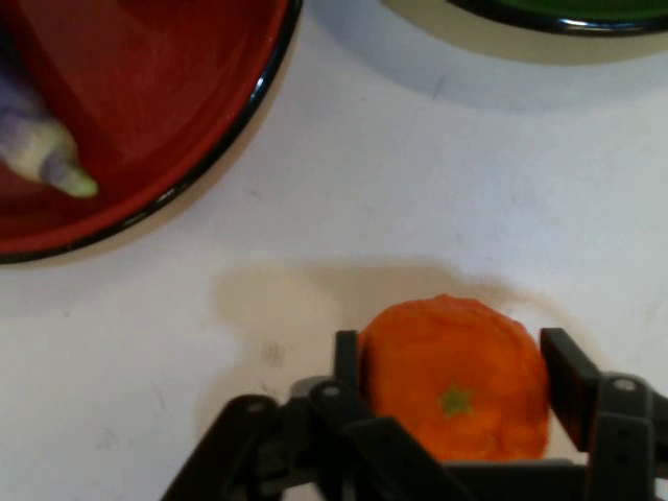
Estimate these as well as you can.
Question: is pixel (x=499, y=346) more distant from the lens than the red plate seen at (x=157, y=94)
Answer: no

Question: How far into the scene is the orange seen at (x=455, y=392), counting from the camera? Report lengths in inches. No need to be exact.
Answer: 6 inches

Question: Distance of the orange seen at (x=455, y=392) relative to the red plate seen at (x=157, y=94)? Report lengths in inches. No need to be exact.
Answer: 7 inches

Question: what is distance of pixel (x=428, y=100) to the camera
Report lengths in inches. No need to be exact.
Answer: 10 inches

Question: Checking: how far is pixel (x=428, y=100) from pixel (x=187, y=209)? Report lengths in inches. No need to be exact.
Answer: 4 inches

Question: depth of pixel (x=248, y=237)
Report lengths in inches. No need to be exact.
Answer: 10 inches

